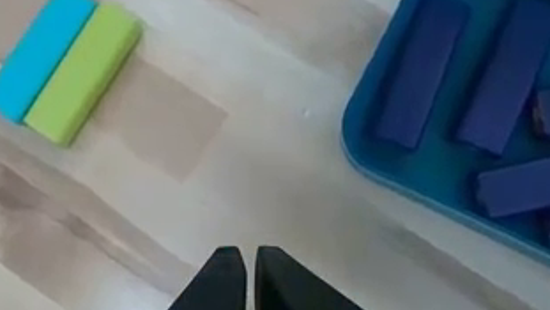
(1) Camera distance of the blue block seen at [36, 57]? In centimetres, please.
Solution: 30 centimetres, roughly.
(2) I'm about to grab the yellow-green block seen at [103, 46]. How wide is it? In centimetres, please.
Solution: 3 centimetres wide.
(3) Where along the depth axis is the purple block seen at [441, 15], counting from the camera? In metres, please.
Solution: Close to 0.28 metres.
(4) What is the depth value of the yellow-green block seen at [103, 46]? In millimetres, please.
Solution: It's 295 millimetres away.
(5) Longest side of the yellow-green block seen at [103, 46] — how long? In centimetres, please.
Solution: Estimated 8 centimetres.
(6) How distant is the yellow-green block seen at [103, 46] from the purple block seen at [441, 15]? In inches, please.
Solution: Looks like 7 inches.
